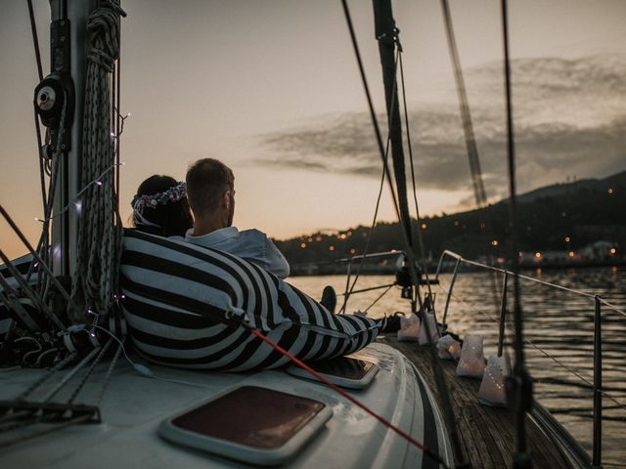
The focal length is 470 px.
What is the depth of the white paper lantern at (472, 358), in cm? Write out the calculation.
Opposite edges: (479, 334), (468, 377)
Real span ≈ 39.1 cm
Apparent span = √((479 - 468)² + (377 - 334)²) = 44 px
Distance from the camera = focal length × real span / apparent span = 470 × 39.1 / 44 = 417.7 cm
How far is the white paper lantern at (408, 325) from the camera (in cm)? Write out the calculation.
Opposite edges: (412, 312), (412, 341)
Real span ≈ 35.9 cm
Apparent span = 341 - 312 = 29 px
Distance from the camera = focal length × real span / apparent span = 470 × 35.9 / 29 = 581.8 cm
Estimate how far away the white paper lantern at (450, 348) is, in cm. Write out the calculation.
Opposite edges: (448, 334), (448, 359)
Real span ≈ 25.8 cm
Apparent span = 359 - 334 = 25 px
Distance from the camera = focal length × real span / apparent span = 470 × 25.8 / 25 = 485.0 cm
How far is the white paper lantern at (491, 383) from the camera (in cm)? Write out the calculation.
Opposite edges: (496, 354), (491, 406)
Real span ≈ 36.8 cm
Apparent span = √((496 - 491)² + (406 - 354)²) = 52 px
Distance from the camera = focal length × real span / apparent span = 470 × 36.8 / 52 = 332.6 cm
